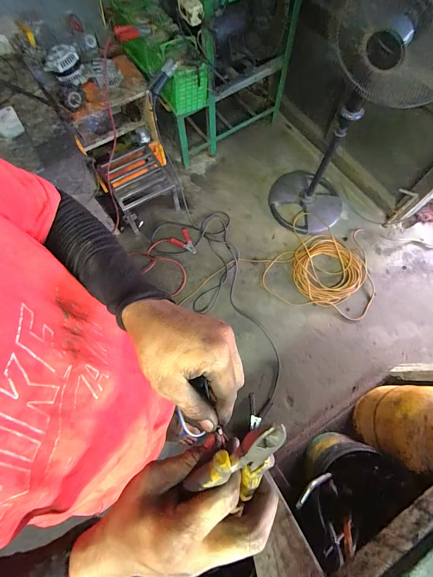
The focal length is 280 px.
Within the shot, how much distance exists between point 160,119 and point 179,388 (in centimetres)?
190.4

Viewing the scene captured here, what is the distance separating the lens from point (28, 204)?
0.948ft

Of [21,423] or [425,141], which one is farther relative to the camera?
[425,141]

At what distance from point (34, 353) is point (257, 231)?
1.52 metres

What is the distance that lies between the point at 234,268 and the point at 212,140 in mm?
799

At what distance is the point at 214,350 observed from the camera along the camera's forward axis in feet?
0.76

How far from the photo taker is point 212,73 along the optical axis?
137.7cm

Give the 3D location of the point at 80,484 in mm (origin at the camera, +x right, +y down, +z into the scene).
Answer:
(-156, 225, 317)

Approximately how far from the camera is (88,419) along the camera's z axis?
0.29m

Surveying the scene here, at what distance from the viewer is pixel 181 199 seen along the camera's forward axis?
5.570 feet

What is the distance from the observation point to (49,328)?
243 mm

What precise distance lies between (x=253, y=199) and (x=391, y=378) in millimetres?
1191

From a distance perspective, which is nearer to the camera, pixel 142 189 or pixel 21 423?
pixel 21 423

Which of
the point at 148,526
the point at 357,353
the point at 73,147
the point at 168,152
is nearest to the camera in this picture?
the point at 148,526

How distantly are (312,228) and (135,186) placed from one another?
1.04 m

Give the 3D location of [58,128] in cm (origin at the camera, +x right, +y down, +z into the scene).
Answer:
(-68.6, -69.5, 120.1)

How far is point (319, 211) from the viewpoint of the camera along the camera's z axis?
157.5cm

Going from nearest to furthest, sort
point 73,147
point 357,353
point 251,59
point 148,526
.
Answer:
1. point 148,526
2. point 73,147
3. point 357,353
4. point 251,59

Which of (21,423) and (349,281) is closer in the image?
(21,423)

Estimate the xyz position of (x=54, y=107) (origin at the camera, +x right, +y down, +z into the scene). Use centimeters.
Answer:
(-74.3, -83.2, 127.0)

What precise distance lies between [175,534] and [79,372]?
160 millimetres

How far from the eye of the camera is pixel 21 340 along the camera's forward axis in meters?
0.21

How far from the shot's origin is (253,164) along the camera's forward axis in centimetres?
178.8
